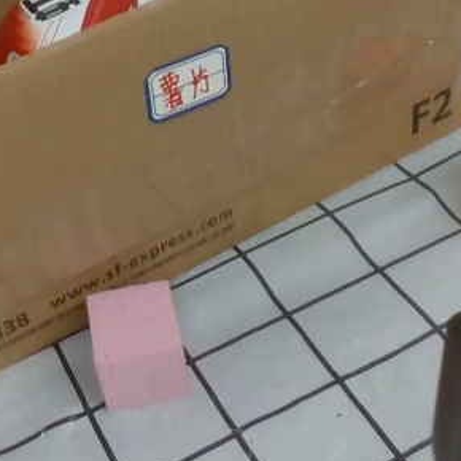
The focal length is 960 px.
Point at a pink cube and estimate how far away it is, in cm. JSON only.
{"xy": [134, 323], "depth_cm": 39.0}
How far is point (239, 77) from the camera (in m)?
0.390
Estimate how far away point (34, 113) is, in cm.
34.9
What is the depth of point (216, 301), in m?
0.436
